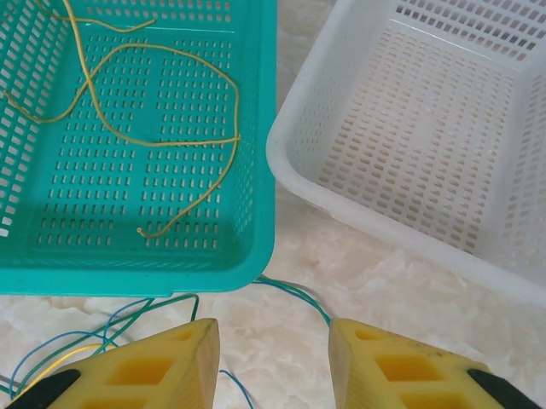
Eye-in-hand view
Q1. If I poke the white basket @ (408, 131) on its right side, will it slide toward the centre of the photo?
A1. Yes.

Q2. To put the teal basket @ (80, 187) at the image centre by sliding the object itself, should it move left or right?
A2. Right.

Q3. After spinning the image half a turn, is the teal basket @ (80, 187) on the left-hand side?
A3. No.

